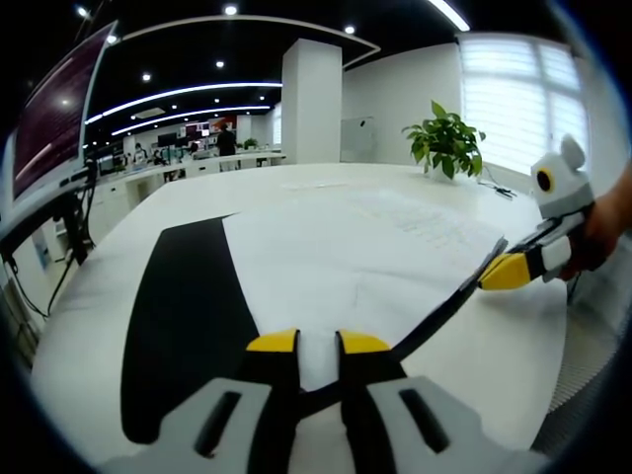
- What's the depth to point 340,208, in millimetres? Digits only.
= 329
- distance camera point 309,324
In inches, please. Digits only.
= 5.0
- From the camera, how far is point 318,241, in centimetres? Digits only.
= 23.2
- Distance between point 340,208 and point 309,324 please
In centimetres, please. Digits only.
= 22.9
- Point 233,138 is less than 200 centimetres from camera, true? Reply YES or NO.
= NO
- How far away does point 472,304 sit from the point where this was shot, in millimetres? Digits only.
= 137
